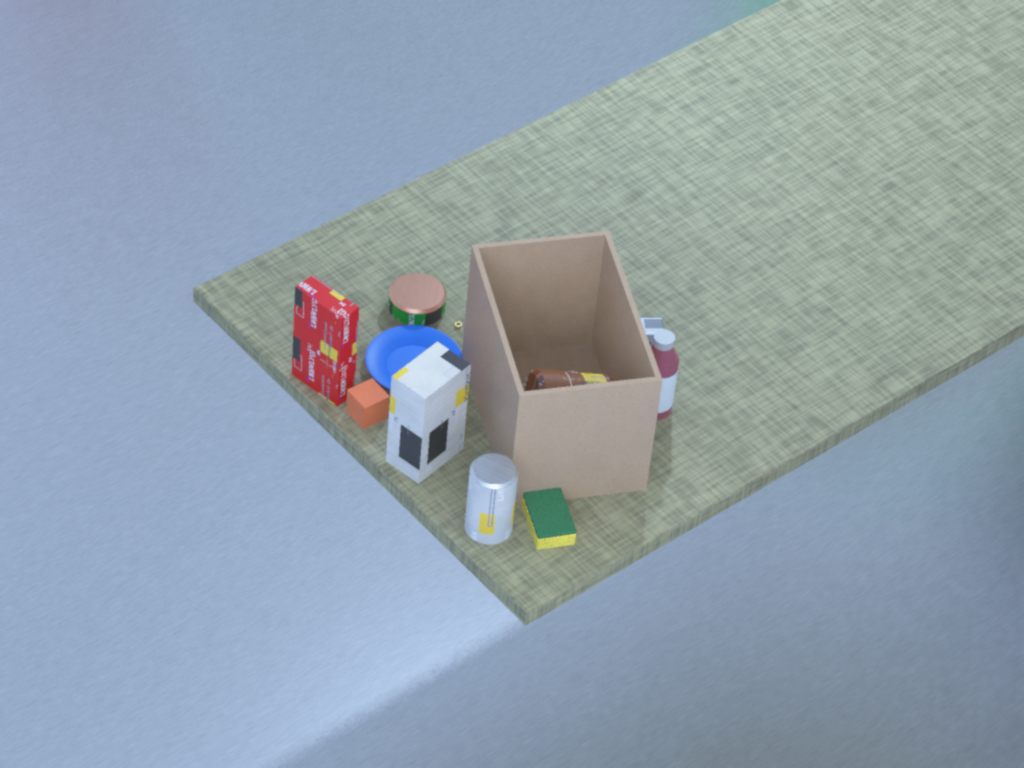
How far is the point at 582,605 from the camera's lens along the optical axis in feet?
19.36

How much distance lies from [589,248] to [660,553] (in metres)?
1.24

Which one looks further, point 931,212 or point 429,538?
point 429,538

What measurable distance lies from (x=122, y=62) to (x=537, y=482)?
2335mm

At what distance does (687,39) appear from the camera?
6988 millimetres

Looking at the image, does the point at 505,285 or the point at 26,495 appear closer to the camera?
the point at 505,285

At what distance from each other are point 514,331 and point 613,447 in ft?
1.00

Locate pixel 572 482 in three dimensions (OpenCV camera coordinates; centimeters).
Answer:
(8.4, 13.7, 477.6)

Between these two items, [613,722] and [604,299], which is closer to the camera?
[604,299]

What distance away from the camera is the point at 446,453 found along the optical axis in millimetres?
4818

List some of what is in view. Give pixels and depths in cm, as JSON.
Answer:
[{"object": "can", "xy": [491, 498], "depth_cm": 465.6}]

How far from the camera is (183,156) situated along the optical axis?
260.97 inches

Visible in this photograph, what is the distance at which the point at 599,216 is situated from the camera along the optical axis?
17.101ft

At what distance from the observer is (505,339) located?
469.9cm

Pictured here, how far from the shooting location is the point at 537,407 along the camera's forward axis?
15.252ft

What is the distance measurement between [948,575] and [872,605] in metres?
0.16

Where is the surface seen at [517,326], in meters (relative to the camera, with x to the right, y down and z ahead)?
(0.008, -0.083, 4.954)

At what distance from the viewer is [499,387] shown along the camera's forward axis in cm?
474.7
